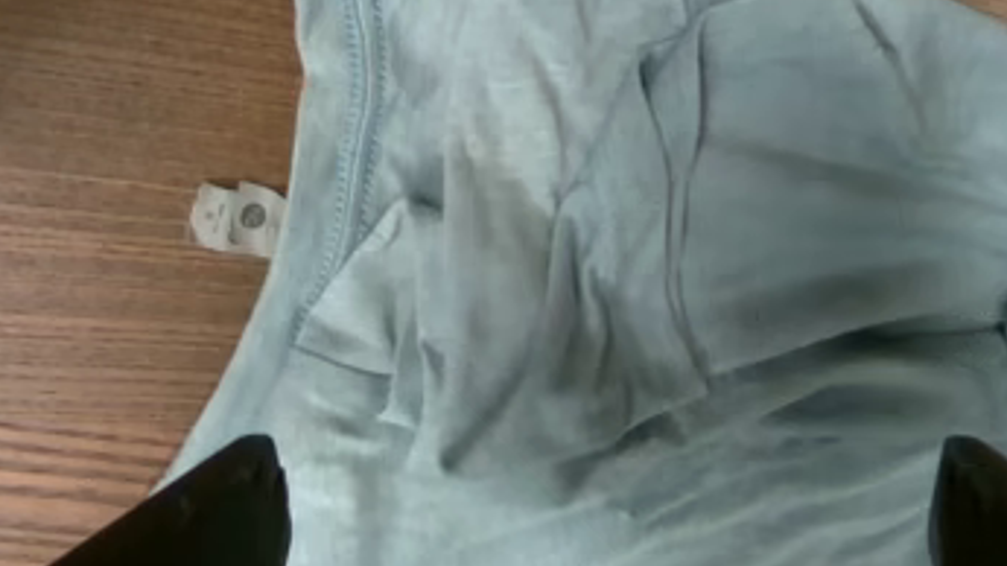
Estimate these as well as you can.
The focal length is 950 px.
Query: Would the small white tag seen at (237,217) be in the half of this photo touching the neighbouring image if the neighbour went on the left?
A. no
B. yes
Result: B
Query: Would tapping the small white tag seen at (237,217) from the right move it closer to the middle of the image?
A. no
B. yes
Result: A
